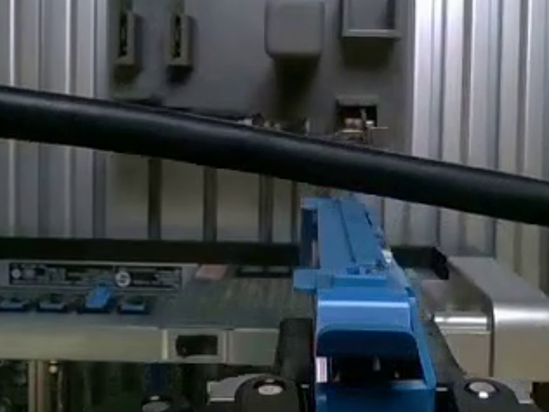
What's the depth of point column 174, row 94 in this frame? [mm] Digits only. 464
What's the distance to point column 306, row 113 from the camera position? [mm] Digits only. 465
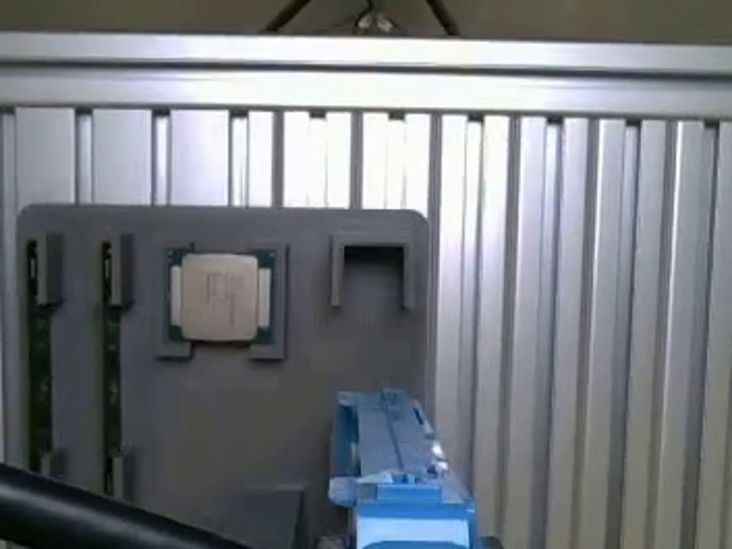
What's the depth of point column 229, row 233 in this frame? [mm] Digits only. 409
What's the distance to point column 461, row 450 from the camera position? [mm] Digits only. 422
